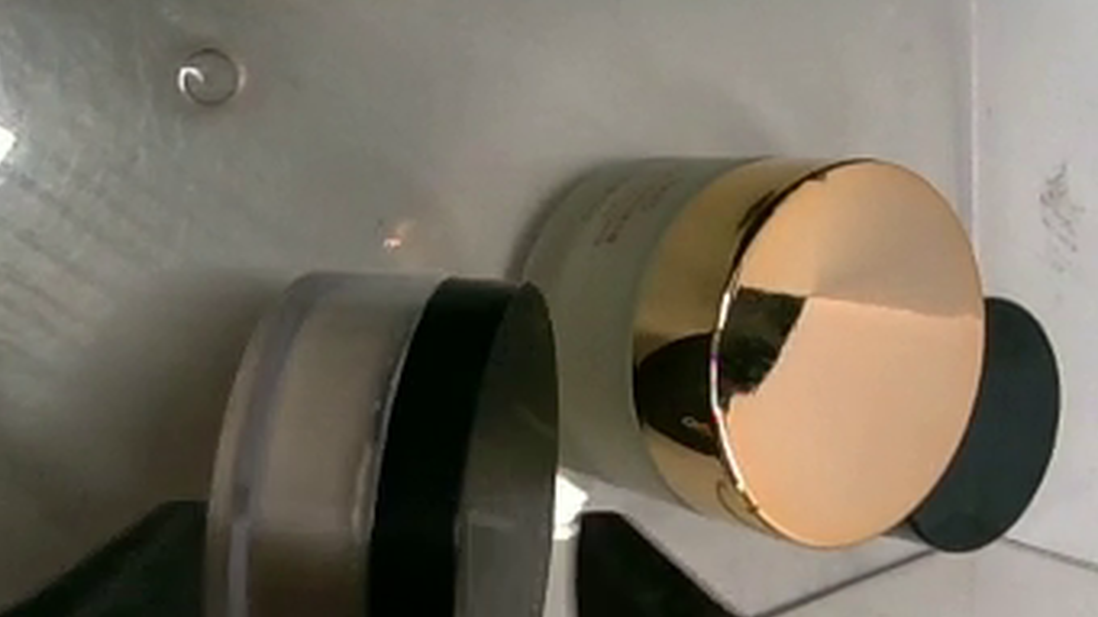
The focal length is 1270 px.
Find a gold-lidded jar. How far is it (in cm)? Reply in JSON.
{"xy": [763, 321], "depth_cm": 16.6}
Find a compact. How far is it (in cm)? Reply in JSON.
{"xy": [392, 434], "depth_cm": 14.0}
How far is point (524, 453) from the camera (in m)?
0.160
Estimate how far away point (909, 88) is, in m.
0.246
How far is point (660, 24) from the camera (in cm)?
21.4
